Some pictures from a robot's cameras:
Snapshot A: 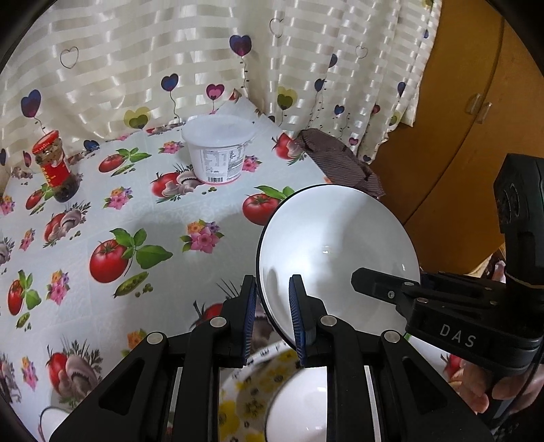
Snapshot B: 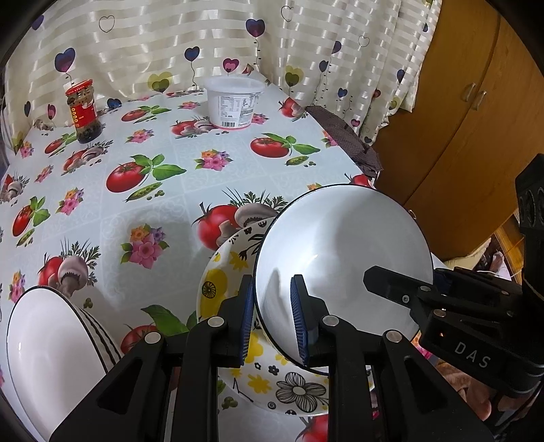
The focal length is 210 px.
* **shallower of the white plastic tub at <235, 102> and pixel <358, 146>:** white plastic tub at <235, 102>
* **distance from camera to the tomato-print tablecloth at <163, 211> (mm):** 233
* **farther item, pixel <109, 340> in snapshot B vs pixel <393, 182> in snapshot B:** pixel <393, 182> in snapshot B
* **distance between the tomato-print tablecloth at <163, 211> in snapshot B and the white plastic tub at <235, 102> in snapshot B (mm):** 227
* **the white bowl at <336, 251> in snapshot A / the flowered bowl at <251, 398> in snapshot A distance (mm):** 163
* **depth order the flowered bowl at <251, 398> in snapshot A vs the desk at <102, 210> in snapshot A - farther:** desk
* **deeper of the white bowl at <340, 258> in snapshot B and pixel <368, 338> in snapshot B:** white bowl at <340, 258> in snapshot B
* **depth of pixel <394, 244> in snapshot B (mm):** 136
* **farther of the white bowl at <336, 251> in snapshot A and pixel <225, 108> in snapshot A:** pixel <225, 108> in snapshot A
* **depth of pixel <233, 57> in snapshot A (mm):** 390
